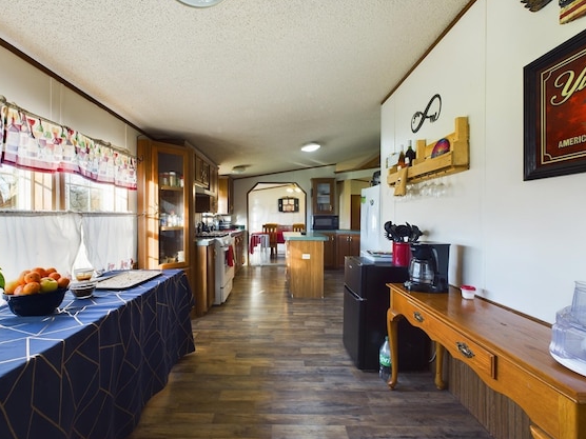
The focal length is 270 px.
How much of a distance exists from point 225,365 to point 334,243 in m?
4.69

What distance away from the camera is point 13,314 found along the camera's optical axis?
3.86ft

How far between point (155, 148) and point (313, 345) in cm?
272

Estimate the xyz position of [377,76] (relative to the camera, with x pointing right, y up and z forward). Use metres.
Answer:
(0.74, 1.28, 2.39)

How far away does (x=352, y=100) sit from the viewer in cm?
287

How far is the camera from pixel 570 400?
0.74 meters

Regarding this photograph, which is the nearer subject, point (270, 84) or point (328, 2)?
point (328, 2)

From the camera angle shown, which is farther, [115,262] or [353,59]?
[115,262]

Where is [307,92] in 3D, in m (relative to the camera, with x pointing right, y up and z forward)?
(0.12, 1.22, 2.51)

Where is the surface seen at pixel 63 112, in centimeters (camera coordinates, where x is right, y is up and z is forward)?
(-173, 81, 186)

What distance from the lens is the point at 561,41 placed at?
1.11 meters

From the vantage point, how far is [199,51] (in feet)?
5.65

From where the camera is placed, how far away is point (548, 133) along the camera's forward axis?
1.16 metres

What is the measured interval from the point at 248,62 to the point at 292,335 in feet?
8.28

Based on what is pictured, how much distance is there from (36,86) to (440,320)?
2780mm

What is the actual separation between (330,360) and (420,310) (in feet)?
3.64

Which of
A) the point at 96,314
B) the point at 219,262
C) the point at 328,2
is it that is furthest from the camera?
the point at 219,262

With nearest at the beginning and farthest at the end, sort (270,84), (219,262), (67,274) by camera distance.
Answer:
(67,274)
(270,84)
(219,262)

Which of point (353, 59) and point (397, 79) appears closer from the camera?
point (353, 59)

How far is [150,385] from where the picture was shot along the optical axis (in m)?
1.63

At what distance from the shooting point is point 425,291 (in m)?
1.68

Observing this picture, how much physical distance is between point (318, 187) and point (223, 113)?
441 cm

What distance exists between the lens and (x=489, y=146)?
1.51 meters
